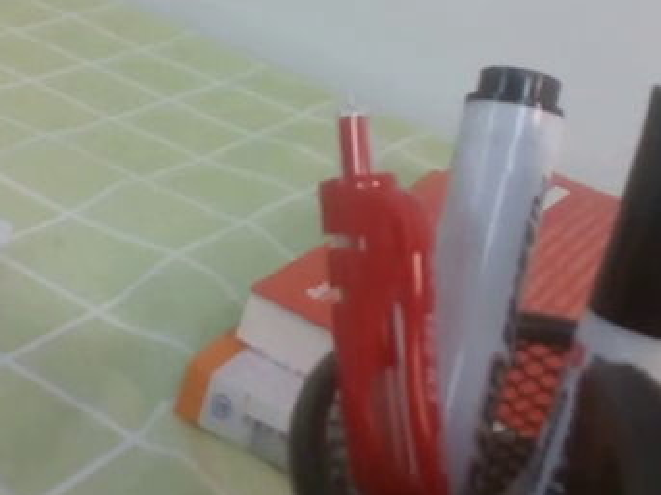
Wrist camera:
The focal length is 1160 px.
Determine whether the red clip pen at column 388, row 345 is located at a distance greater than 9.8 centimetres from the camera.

Yes

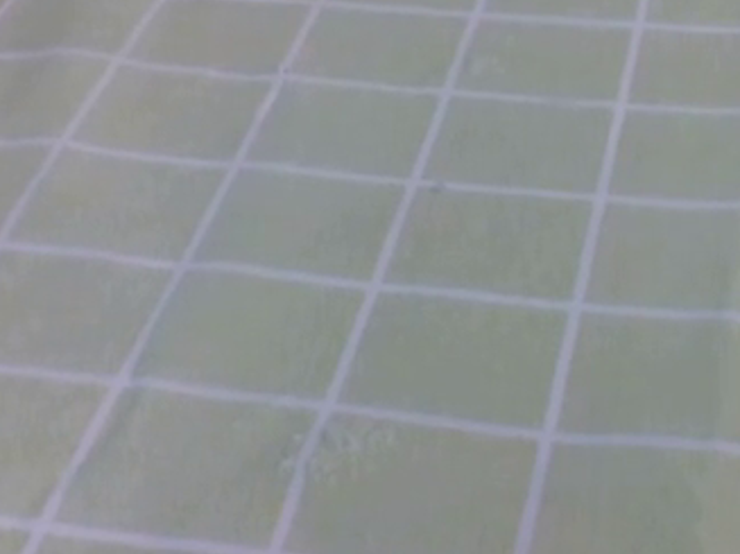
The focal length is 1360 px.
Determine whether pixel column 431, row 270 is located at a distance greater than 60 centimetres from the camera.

No

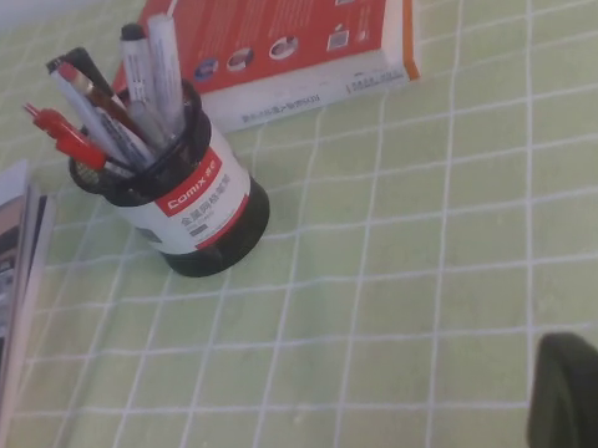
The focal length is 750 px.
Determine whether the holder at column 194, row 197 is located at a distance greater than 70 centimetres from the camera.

No

